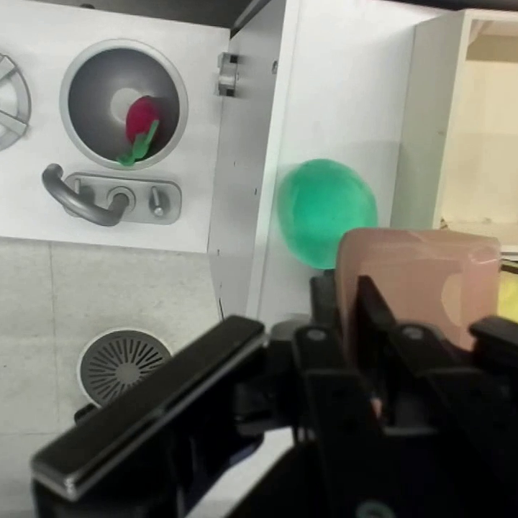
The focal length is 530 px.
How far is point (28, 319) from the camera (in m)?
1.258
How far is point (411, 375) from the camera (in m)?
0.111
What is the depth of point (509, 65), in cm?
34.6
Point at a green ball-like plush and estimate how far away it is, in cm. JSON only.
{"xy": [326, 200], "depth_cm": 30.2}
